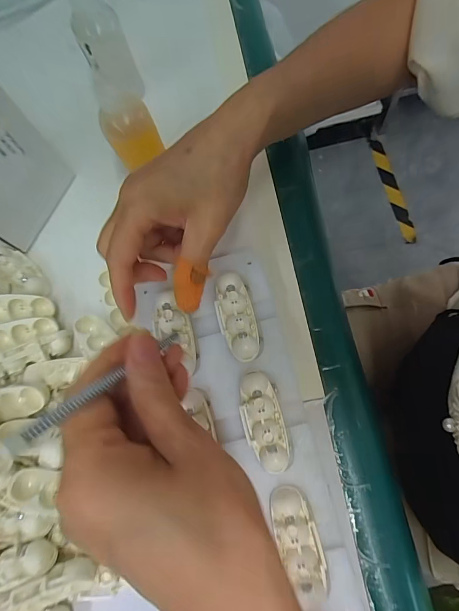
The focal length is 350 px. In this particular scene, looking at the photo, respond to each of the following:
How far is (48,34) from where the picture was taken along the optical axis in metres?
0.39

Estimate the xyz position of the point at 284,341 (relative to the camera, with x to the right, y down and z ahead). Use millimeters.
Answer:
(39, 26, 247)

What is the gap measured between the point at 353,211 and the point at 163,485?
1.16m

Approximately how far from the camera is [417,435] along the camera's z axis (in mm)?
370

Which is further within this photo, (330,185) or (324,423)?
(330,185)

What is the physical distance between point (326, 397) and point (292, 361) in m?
0.04

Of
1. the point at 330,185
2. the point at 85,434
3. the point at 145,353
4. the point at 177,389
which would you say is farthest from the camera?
the point at 330,185

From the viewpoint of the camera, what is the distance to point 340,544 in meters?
0.21

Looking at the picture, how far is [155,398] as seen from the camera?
5.82 inches

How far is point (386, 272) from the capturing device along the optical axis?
44.77 inches

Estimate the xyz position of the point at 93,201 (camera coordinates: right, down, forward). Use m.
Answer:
(-0.128, -0.098, 0.335)

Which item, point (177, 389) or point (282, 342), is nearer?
point (177, 389)

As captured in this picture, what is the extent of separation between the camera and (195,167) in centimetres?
19.7

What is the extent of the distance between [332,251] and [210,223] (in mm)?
957

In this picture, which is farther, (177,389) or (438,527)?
(438,527)

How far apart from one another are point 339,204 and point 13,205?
1020 millimetres

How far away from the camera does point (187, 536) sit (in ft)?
0.36

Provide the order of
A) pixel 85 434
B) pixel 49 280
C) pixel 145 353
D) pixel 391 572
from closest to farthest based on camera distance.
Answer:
pixel 85 434 → pixel 145 353 → pixel 391 572 → pixel 49 280

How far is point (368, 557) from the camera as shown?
218 millimetres

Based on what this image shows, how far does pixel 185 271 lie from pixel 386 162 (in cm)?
122.2

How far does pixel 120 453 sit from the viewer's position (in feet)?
0.41

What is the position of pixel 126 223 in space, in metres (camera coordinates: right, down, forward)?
(-0.058, -0.046, 0.201)

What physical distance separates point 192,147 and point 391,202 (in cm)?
115.8
